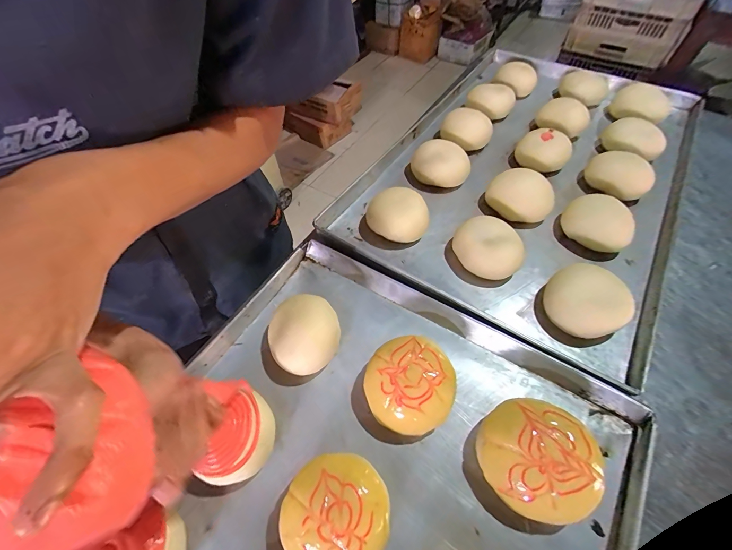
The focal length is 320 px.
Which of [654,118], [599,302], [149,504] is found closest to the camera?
[149,504]

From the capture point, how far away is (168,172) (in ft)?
0.69

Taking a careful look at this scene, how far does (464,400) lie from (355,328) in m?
0.15

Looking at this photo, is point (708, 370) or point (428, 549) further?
point (708, 370)

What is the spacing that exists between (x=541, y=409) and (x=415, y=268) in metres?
0.23

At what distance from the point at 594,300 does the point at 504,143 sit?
36.2 centimetres

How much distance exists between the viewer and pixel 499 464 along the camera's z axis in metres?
0.29

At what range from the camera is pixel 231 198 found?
40.3cm

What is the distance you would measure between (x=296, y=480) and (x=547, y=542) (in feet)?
0.76

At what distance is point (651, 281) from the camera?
43.6 cm

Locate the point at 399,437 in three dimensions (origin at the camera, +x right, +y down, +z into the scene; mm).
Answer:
(35, 172, 340)

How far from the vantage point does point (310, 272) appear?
1.513 feet

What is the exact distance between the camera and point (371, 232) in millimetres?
491

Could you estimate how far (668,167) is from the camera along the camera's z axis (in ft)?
1.69

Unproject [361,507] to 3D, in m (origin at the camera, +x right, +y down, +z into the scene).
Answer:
(-0.004, 0.200, 0.277)

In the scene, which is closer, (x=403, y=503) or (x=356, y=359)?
(x=403, y=503)

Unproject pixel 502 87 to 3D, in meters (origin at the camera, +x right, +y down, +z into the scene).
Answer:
(0.268, -0.367, 0.630)

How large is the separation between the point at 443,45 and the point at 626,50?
3.481 ft

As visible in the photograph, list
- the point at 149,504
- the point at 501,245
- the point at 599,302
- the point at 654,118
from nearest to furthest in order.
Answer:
the point at 149,504
the point at 599,302
the point at 501,245
the point at 654,118

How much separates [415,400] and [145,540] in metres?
0.26

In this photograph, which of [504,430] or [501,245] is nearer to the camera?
[504,430]

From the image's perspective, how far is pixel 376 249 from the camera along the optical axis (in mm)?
483

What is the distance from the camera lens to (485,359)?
384 mm
